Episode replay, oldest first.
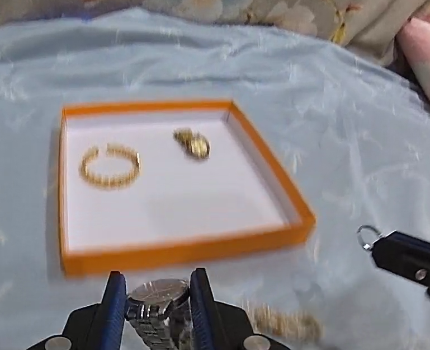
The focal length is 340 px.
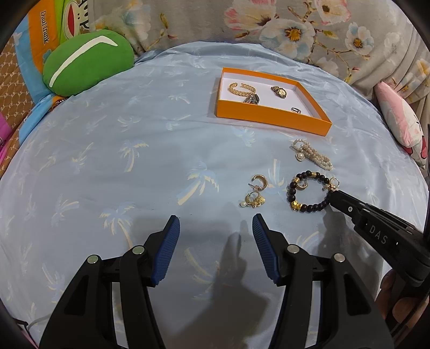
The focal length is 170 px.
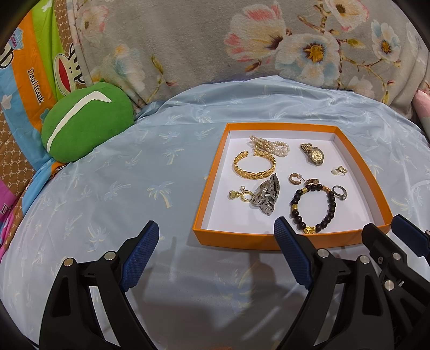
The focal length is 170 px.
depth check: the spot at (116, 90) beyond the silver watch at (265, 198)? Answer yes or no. Yes
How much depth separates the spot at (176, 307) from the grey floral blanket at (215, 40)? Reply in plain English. Relative to the camera, the grey floral blanket at (215, 40) is deeper than the spot at (176, 307) by 248 mm.
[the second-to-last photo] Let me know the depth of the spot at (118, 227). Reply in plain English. Measured from the camera, the spot at (118, 227) is 131 mm away.
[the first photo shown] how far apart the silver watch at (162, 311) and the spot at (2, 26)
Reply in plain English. The Euclidean distance from the silver watch at (162, 311) to the spot at (2, 26) measures 543 mm.
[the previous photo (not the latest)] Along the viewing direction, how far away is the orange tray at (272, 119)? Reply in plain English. The estimated depth of the orange tray at (272, 119) from the camera is 244 mm.
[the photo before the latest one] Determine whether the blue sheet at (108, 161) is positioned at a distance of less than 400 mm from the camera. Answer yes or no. Yes
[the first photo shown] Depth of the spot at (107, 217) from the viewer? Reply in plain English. Seen from the camera, the spot at (107, 217) lies at a depth of 282 mm.
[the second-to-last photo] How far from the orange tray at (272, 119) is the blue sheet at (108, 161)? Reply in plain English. Measured in 3D, the distance from the blue sheet at (108, 161) to the orange tray at (272, 119) is 247 mm.
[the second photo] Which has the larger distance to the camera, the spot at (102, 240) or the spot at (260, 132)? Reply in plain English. Comparing how far the spot at (102, 240) and the spot at (260, 132) are from the camera, the farther is the spot at (260, 132).
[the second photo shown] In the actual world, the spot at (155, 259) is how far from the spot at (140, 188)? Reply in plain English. The spot at (155, 259) and the spot at (140, 188) sit about 106 mm from each other.
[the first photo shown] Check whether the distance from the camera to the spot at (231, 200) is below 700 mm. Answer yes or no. Yes
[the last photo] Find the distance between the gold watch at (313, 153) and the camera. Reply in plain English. The image puts the gold watch at (313, 153) at a depth of 211 mm.
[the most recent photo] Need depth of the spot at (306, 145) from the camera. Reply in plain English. From the look of it, the spot at (306, 145) is 232 mm from the camera.
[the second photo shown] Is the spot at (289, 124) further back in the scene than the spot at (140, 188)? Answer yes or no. Yes
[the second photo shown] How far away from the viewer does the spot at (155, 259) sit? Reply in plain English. Looking through the camera, the spot at (155, 259) is about 70 mm away.
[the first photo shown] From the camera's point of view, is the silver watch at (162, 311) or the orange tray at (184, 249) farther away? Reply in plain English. Ranking the orange tray at (184, 249) and the silver watch at (162, 311) by depth, the farther comes out as the orange tray.
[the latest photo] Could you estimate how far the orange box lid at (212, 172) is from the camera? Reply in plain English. The orange box lid at (212, 172) has a depth from the camera of 191 mm.
